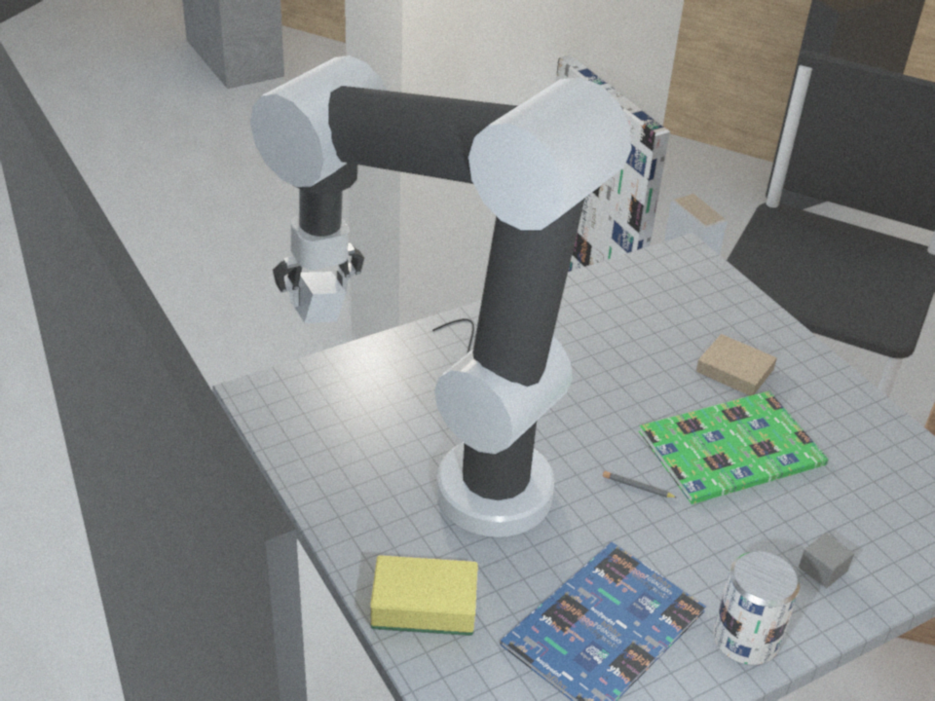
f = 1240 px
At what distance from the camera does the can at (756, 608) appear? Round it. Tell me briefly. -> 1.3 m or so.
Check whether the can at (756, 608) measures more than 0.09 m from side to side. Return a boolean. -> false
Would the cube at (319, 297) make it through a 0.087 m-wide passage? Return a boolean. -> true
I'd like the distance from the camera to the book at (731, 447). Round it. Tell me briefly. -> It's about 1.6 m away.
